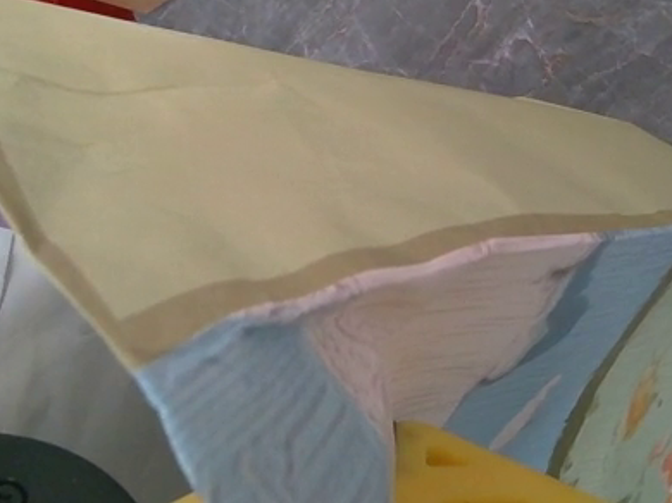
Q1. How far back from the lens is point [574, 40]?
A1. I'd estimate 28.8 cm.

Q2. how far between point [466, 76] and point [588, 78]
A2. It's about 6.3 cm.

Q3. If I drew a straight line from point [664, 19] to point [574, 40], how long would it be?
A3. Just about 3.9 cm.

